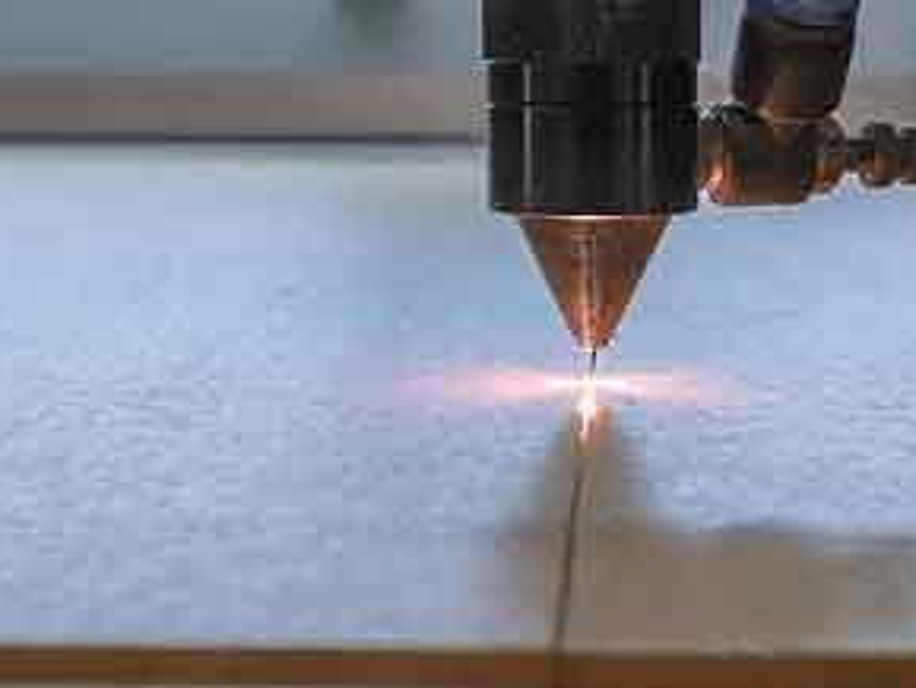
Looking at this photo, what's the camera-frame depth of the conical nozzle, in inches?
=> It's roughly 12.9 inches from the lens.
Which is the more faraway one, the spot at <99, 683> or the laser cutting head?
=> Looks like the laser cutting head.
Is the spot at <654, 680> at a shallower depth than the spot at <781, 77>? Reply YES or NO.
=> YES.
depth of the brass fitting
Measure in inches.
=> Maybe 12.8 inches.
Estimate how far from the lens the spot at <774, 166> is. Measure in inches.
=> About 12.8 inches from the camera.
